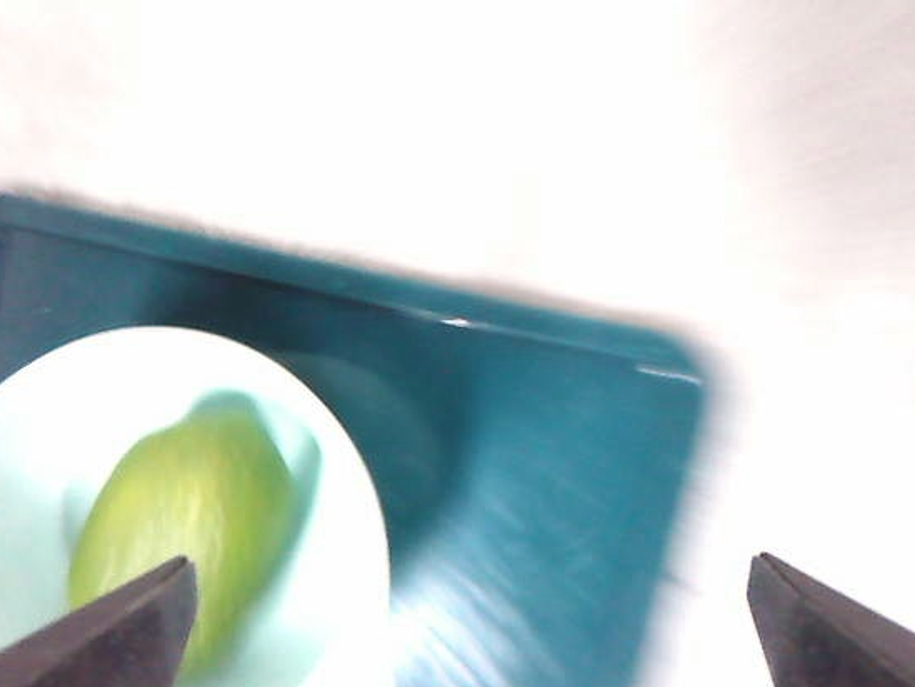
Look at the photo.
fingers to the dark green tray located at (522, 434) forward along the gripper's axis:
109 mm.
the dark green tray sideways distance from gripper:
15 mm to the right.
